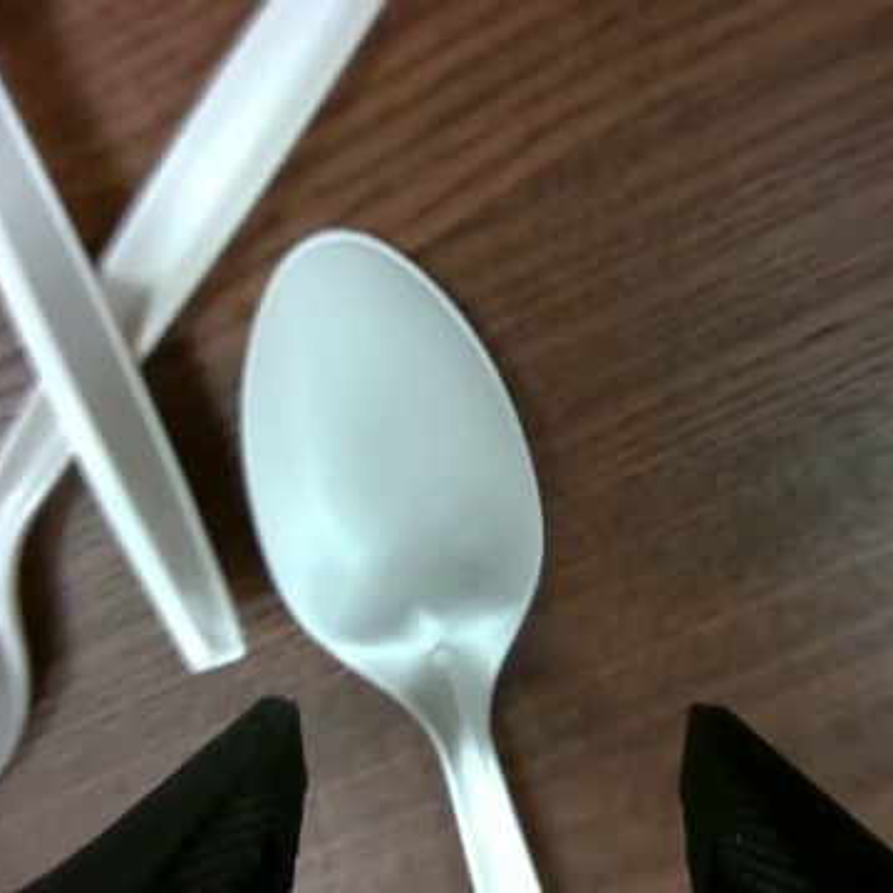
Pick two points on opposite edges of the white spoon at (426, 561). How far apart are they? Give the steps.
Actual size ≈ 3.6 cm
Endpoints: (284, 598), (541, 533)
Size in the image = sqrt((541 - 284)^2 + (598 - 533)^2) = 265 px
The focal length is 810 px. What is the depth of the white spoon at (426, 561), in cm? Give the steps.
Depth = focal length * actual size / size in the image = 810 * 3.6 / 265 = 11.0 cm
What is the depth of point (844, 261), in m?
0.10
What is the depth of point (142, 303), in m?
0.10
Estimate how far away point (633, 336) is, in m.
0.11
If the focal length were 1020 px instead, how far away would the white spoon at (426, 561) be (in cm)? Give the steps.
Depth = focal length * actual size / size in the image = 1020 * 3.6 / 265 = 13.9 cm
